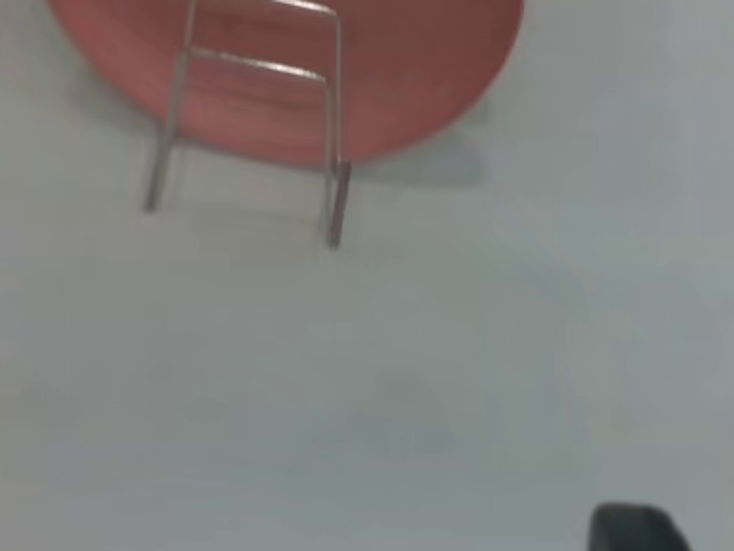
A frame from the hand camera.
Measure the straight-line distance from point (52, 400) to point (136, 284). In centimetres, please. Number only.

6.4

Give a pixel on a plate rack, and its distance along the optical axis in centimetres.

(257, 66), 53.0 centimetres

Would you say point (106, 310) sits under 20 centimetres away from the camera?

No

